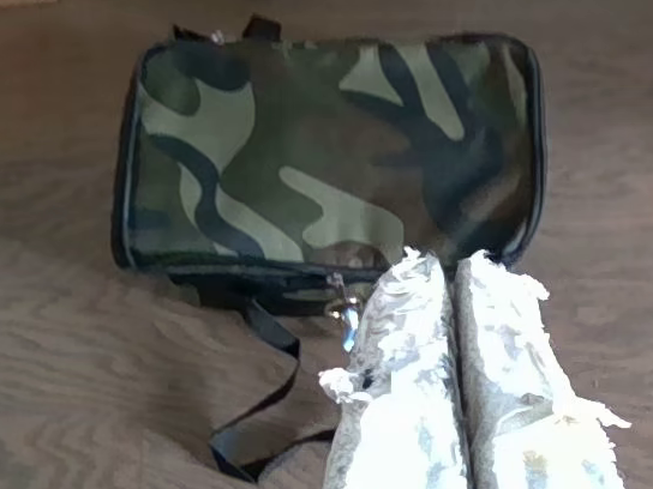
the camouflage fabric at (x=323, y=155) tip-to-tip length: 30.4 cm
